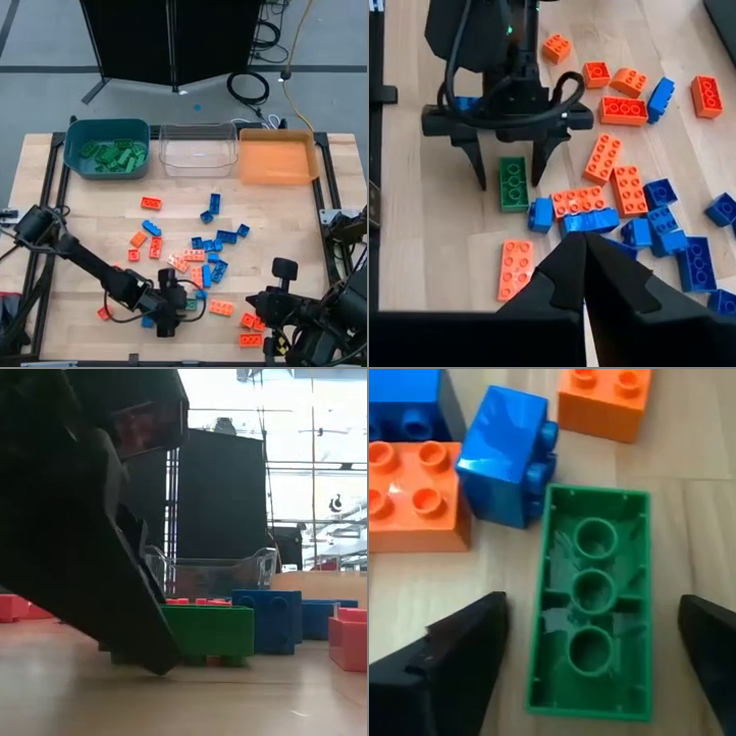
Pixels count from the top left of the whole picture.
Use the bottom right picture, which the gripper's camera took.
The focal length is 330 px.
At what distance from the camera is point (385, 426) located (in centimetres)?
10.2

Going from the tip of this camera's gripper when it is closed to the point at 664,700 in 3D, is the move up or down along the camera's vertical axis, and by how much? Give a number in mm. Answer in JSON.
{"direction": "down", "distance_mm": 22}

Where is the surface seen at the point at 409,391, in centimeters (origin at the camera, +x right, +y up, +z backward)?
(-4.1, 4.6, -9.5)

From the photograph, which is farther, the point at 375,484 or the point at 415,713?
the point at 375,484

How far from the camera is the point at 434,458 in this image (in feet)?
0.325

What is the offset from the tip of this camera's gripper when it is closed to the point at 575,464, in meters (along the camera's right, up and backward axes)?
(-0.006, 0.052, -0.010)

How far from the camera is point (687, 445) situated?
0.117 metres

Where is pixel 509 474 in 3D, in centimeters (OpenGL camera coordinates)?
(-1.1, 2.1, -8.8)

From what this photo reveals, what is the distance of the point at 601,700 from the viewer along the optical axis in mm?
89

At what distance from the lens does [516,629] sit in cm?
10.1

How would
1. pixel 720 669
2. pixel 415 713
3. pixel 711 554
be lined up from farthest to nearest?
pixel 711 554
pixel 720 669
pixel 415 713

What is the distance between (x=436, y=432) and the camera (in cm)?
10.4

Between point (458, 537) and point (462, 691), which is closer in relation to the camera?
point (462, 691)

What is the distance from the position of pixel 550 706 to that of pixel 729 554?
0.072 m

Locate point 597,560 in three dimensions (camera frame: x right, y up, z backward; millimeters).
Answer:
(12, -2, -86)

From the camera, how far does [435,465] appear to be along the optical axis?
0.314 ft

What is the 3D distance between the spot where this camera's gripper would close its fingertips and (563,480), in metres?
0.047

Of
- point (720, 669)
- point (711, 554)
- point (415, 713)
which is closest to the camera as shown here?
point (415, 713)

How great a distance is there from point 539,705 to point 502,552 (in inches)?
1.89

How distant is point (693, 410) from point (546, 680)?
0.109 meters

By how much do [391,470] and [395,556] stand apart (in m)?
0.027

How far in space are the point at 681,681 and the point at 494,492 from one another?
0.254 ft

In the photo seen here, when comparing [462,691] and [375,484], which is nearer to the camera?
[462,691]

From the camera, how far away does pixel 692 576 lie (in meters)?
0.101

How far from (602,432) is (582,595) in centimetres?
6.4

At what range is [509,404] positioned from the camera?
0.309 ft

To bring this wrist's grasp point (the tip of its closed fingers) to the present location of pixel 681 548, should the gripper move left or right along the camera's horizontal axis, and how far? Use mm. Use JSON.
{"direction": "right", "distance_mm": 27}
